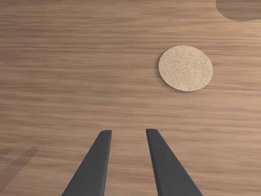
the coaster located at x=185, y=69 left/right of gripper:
right
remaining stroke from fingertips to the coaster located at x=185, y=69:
8.0 in
